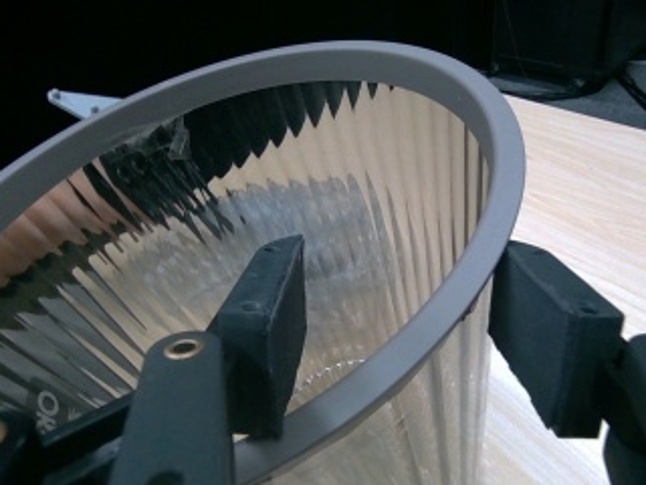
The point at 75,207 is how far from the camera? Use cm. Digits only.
21.4
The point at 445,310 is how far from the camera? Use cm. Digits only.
7.4
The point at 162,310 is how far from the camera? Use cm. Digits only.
23.1
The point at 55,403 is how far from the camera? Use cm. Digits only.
18.8
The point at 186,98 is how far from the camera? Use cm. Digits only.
22.6
